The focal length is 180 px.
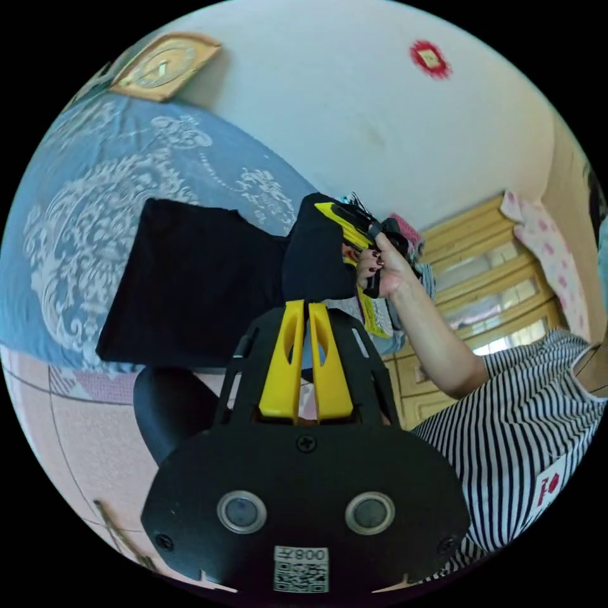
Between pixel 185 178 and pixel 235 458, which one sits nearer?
pixel 235 458

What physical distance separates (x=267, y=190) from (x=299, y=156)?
0.670 m

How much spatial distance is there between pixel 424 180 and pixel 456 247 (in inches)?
40.61

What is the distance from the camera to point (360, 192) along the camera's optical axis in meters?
1.476

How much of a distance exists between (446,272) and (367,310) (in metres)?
1.709

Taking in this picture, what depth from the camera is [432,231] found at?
2000 mm

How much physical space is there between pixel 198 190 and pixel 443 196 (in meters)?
2.403

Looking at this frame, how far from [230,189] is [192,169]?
6.97 inches

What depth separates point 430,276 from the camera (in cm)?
139.3

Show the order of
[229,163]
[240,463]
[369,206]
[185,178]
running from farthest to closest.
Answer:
[369,206] → [229,163] → [185,178] → [240,463]

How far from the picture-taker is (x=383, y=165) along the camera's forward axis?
118.0 cm

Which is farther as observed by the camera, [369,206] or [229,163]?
[369,206]

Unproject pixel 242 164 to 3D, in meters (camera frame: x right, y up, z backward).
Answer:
(-0.315, 0.728, -0.690)

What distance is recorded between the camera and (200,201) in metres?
0.464

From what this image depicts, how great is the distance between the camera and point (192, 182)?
452 millimetres

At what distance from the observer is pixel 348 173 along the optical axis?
1274 mm

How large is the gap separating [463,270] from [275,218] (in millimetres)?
2383

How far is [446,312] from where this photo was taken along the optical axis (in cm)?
188.2

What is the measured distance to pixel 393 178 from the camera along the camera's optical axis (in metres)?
1.307

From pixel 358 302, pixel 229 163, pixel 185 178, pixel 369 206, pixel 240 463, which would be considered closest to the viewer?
pixel 240 463

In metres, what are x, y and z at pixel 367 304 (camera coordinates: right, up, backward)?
(0.405, 0.038, -1.135)

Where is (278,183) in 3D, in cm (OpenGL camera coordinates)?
(-15.7, 75.0, -89.9)
